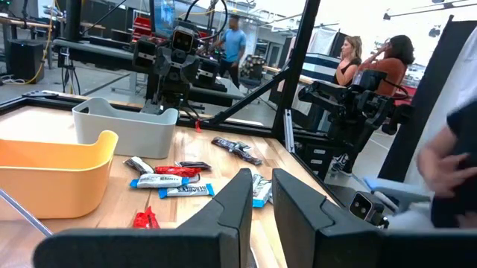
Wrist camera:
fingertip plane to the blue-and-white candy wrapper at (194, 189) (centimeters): 25.0
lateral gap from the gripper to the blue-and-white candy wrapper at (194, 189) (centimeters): 8.7 to the left
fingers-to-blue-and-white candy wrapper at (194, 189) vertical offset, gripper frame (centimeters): 16.5 down
